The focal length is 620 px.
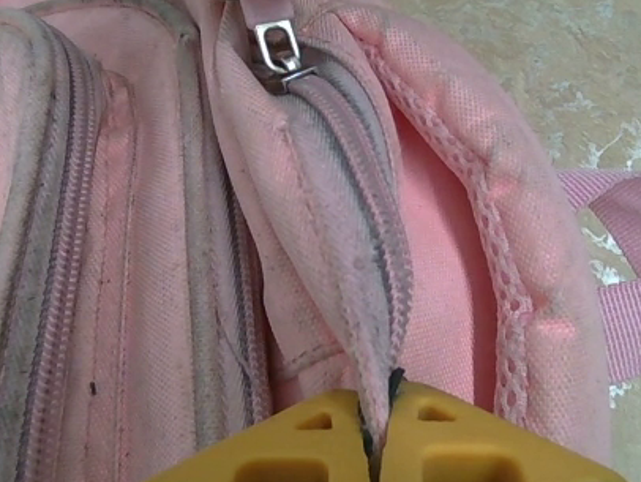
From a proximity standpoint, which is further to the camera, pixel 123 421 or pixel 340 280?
pixel 123 421

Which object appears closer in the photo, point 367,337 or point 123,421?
point 367,337

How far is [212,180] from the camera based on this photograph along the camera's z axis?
126 mm

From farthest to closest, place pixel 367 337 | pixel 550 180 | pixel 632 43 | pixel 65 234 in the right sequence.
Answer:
pixel 632 43, pixel 65 234, pixel 550 180, pixel 367 337

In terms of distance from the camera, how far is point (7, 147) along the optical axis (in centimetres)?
14.2

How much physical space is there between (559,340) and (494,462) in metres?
0.032

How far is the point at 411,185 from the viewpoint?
0.377 ft

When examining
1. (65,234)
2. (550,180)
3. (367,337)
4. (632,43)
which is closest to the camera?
(367,337)

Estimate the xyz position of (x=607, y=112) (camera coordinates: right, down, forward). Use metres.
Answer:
(0.113, -0.050, 0.231)

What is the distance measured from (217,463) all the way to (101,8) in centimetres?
14.7

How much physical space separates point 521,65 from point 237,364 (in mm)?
190

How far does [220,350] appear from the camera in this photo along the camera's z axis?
11.3 cm

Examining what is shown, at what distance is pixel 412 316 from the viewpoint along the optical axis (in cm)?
10.5

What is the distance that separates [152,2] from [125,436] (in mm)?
113

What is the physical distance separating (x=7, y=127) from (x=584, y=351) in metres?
0.131

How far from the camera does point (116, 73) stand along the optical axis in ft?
0.524

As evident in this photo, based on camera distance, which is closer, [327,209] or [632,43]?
[327,209]

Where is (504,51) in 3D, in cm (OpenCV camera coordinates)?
(7.7, -8.0, 24.8)

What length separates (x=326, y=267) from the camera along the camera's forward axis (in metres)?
0.090

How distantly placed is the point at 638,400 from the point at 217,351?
0.157 m

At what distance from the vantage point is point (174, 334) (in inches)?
4.58

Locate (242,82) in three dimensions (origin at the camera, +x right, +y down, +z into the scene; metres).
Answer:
(-0.014, -0.028, 0.109)

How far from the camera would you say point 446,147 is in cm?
11.1
